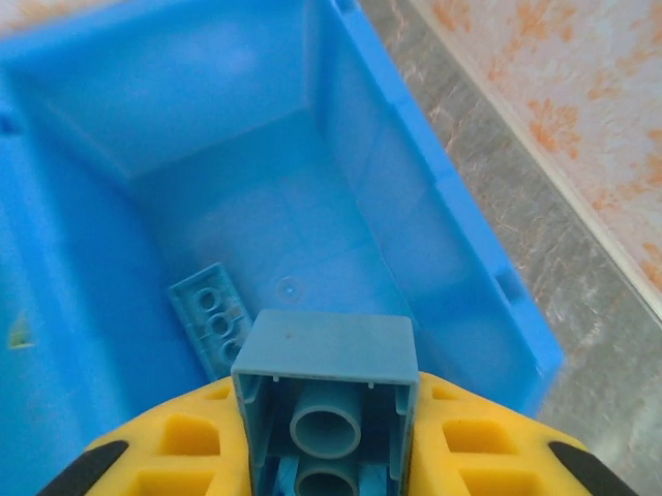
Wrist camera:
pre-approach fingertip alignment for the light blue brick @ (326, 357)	0.2 cm left, 2.5 cm up
